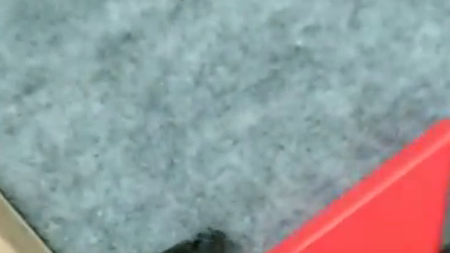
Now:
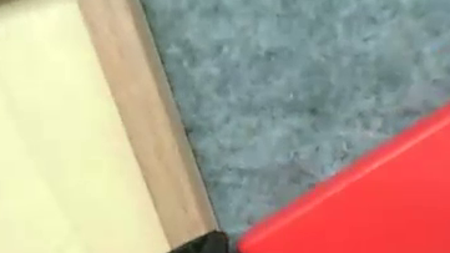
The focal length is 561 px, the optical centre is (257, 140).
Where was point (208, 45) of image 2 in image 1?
[82, 215]
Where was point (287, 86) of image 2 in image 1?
[167, 229]
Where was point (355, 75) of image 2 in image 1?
[225, 203]
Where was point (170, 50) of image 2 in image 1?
[49, 228]
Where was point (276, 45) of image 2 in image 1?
[143, 196]
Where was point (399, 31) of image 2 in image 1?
[249, 154]
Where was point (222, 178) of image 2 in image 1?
out of view
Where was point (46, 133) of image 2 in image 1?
out of view
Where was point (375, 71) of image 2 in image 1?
[242, 195]
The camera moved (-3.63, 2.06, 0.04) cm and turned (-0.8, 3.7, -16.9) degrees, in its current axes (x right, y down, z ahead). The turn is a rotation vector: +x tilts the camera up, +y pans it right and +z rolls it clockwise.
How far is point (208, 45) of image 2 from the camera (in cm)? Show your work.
Match in image 1: (82, 215)
Lens distortion: small
Without the rotation = (82, 215) rotated by (0.8, -3.7, 16.9) degrees = (29, 148)
Shift in x = 29 - 208 = -179 px
Pixels from centre = 29 - 257 = -228 px
Depth = (focal length * move right - pixels from centre * move ahead) / shift = (561 * (-3.63) - (-228) * 0.04) / (-179) = (-2036.43 - (-9.12)) / (-179) = -2027.31 / (-179) = 11.3 cm
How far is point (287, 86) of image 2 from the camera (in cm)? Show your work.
Match in image 1: (167, 229)
Lens distortion: small
Without the rotation = (167, 229) rotated by (0.8, -3.7, 16.9) degrees = (109, 187)
Shift in x = 109 - 287 = -178 px
Pixels from centre = 109 - 257 = -148 px
Depth = (focal length * move right - pixels from centre * move ahead) / shift = (561 * (-3.63) - (-148) * 0.04) / (-178) = (-2036.43 - (-5.92)) / (-178) = -2030.51 / (-178) = 11.4 cm
